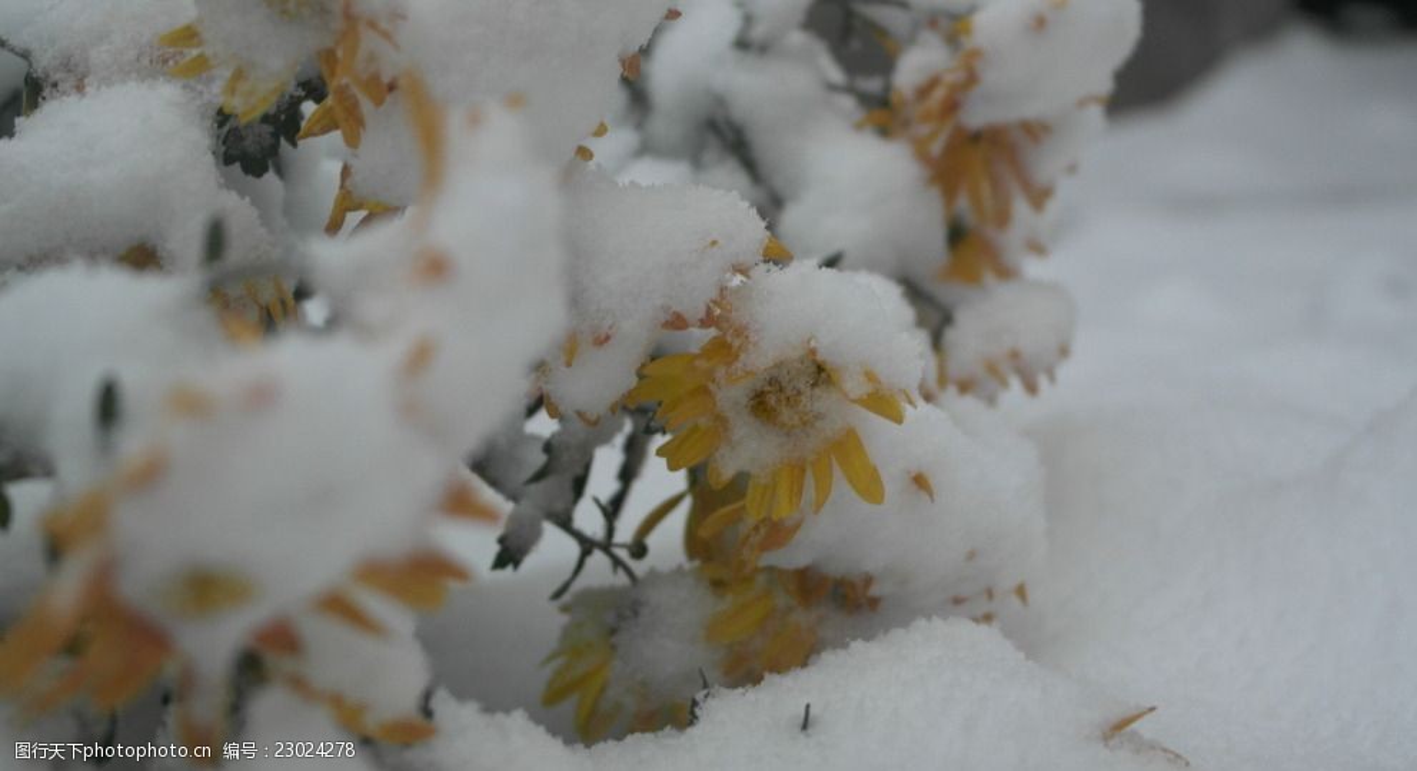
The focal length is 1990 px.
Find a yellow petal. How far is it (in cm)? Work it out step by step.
Location: (426, 130)
Edges: (415, 70), (436, 192)
Size in pixels = sqrt((436 - 415)^2 + (192 - 70)^2) = 124 px
Physical size: about 1.7 cm
Distance = focal length * physical size / size in pixels = 1990 * 1.7 / 124 = 27.3 cm
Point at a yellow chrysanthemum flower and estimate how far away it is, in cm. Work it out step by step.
Location: (764, 419)
Edges: (635, 388), (870, 457)
Size in pixels = sqrt((870 - 635)^2 + (457 - 388)^2) = 245 px
Physical size: about 4.4 cm
Distance = focal length * physical size / size in pixels = 1990 * 4.4 / 245 = 35.7 cm
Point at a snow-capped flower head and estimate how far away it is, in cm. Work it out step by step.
Location: (688, 642)
Edges: (542, 691), (868, 588)
Size in pixels = sqrt((868 - 542)^2 + (691 - 588)^2) = 342 px
Physical size: about 6.8 cm
Distance = focal length * physical size / size in pixels = 1990 * 6.8 / 342 = 39.6 cm
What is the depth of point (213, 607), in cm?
26.0
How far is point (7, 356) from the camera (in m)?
0.298
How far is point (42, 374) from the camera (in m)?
0.293
